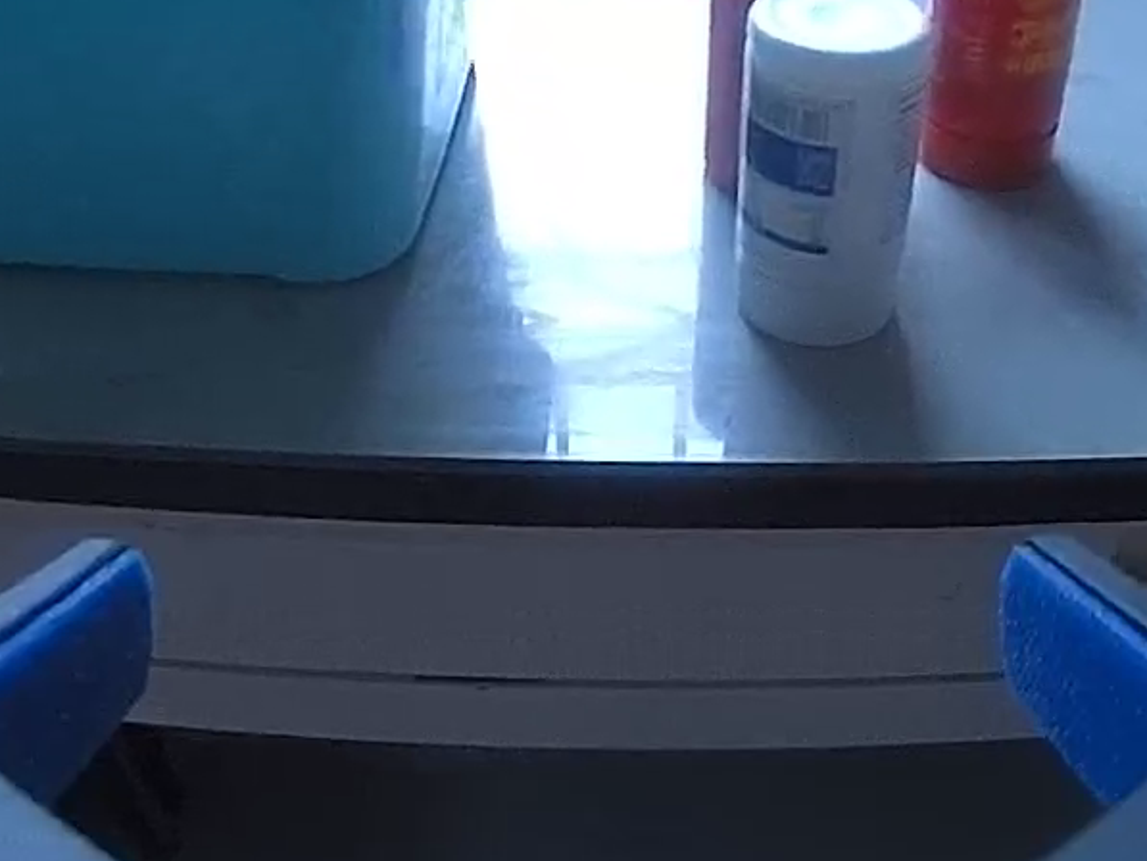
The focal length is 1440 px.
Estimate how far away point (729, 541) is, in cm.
37.2
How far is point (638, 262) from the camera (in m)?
0.433
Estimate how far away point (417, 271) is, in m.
0.429
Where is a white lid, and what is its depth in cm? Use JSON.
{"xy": [861, 41], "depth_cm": 35.1}
